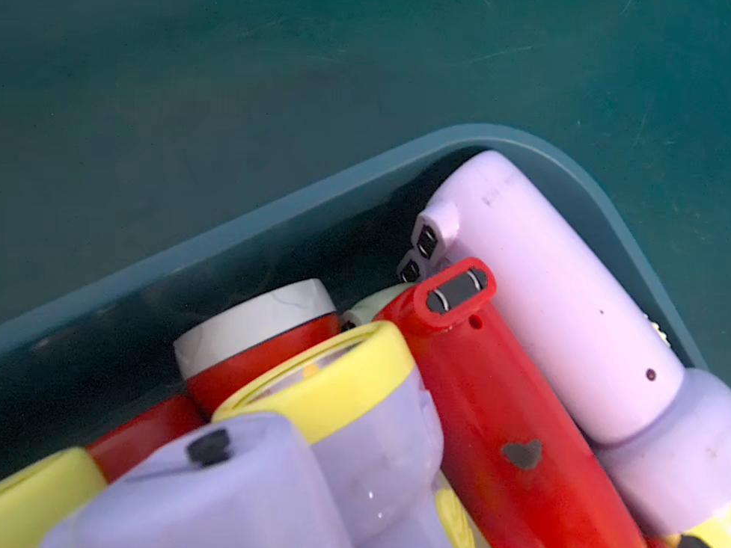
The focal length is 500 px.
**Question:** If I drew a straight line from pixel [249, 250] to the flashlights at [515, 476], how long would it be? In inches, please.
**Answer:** I get 3.3 inches.

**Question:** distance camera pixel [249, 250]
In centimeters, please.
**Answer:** Its depth is about 13.1 centimeters.

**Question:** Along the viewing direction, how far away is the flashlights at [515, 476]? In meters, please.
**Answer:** Estimated at 0.121 meters.

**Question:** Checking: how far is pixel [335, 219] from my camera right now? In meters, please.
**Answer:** Depth: 0.147 meters.

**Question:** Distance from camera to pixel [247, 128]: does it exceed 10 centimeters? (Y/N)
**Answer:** Y

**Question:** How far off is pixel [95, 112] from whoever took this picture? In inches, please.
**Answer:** Around 7.5 inches.

